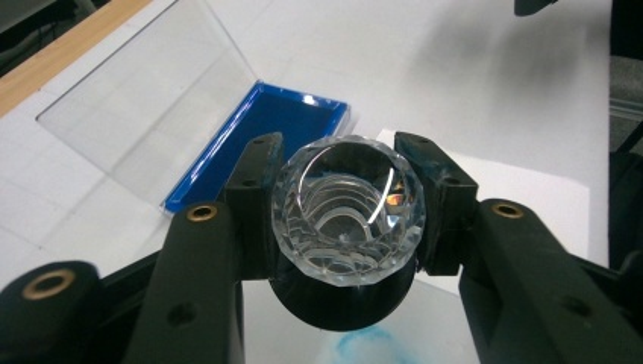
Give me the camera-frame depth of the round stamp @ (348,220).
The camera is 9.5 centimetres from the round stamp @ (348,220).

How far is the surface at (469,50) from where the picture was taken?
The camera is 30.9 centimetres from the surface at (469,50).

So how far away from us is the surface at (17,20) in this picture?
Estimated at 133.1 centimetres.

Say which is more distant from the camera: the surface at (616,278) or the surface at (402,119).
The surface at (402,119) is farther.

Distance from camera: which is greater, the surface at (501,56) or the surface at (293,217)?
I'd go with the surface at (501,56).

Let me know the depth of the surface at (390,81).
Around 29.4 centimetres.

